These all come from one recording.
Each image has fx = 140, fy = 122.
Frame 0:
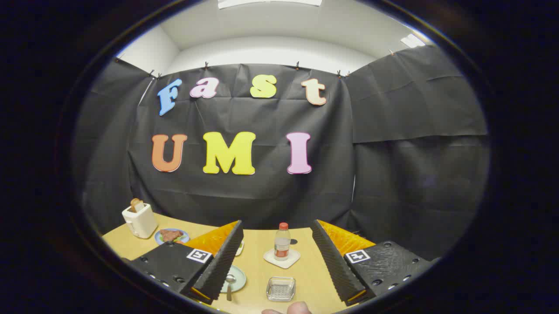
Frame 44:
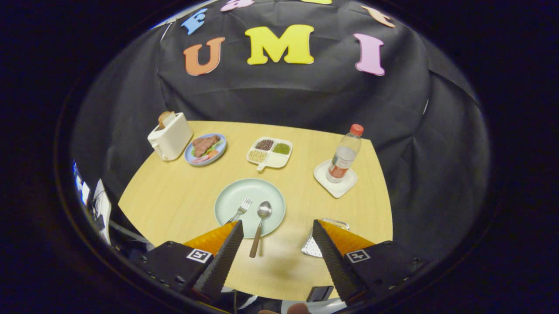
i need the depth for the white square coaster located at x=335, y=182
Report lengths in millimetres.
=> about 430 mm
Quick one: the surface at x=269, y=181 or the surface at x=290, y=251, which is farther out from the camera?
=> the surface at x=269, y=181
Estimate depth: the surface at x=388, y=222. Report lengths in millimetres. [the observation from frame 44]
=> about 303 mm
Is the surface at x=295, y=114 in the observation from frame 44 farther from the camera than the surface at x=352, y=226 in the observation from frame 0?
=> no
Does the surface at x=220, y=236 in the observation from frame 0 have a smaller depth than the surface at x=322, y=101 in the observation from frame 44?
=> yes
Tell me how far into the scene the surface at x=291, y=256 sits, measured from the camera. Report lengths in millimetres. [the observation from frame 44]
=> about 259 mm
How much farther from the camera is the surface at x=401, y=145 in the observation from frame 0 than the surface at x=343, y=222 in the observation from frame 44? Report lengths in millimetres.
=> 239 mm
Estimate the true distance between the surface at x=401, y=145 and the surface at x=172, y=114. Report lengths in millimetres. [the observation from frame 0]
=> about 1493 mm
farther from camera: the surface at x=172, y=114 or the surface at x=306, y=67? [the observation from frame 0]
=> the surface at x=306, y=67
